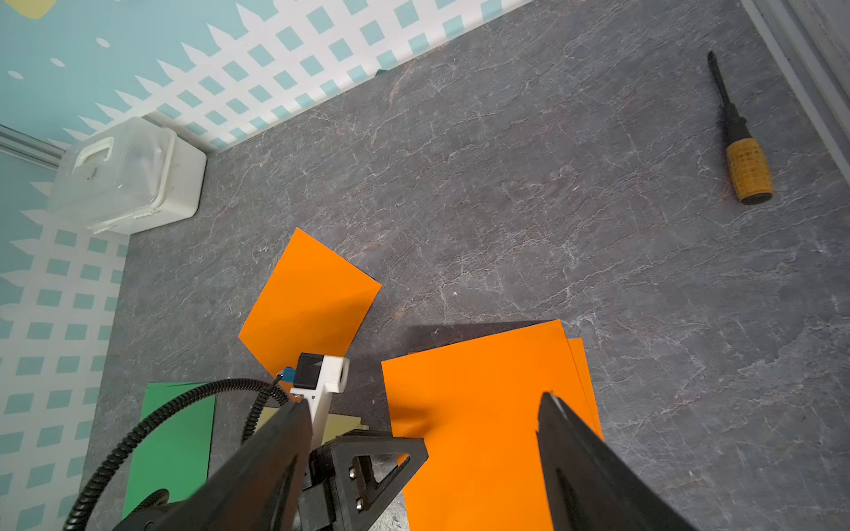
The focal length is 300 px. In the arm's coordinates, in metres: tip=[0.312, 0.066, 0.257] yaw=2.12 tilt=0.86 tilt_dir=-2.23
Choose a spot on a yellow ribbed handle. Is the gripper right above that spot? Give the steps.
Yellow ribbed handle: pixel (748, 163)
Going straight down, the gripper lands at: (505, 386)
Error right in the picture ≈ 0.225 m
Error up in the picture ≈ 0.179 m
Picture right, in the arm's axes = (cos(yaw), sin(yaw)) = (cos(2.12), sin(2.12)) = (-0.522, 0.853)
Picture up, in the arm's axes = (-sin(yaw), cos(yaw)) = (-0.853, -0.522)
Move = error right · picture right + error up · picture up = 0.225 · (-0.522, 0.853) + 0.179 · (-0.853, -0.522) = (-0.270, 0.098) m
Target = tip + move = (0.312, 0.066) + (-0.270, 0.098) = (0.042, 0.164) m
Distance to move = √((-0.270)² + 0.098²) = 0.287 m
Lined up (within 0.02 m)? 0.287 ≥ 0.02, so no
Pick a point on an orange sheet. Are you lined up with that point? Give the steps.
Orange sheet: pixel (308, 312)
Going straight down, the gripper lands at: (505, 386)
Error right in the picture ≈ -0.279 m
Error up in the picture ≈ 0.085 m
Picture right, in the arm's axes = (cos(yaw), sin(yaw)) = (cos(2.12), sin(2.12)) = (-0.522, 0.853)
Picture up, in the arm's axes = (-sin(yaw), cos(yaw)) = (-0.853, -0.522)
Move = error right · picture right + error up · picture up = -0.279 · (-0.522, 0.853) + 0.085 · (-0.853, -0.522) = (0.073, -0.282) m
Target = tip + move = (0.312, 0.066) + (0.073, -0.282) = (0.385, -0.216) m
Distance to move = √(0.073² + (-0.282)²) = 0.291 m
Lined up (within 0.02 m)? 0.291 ≥ 0.02, so no
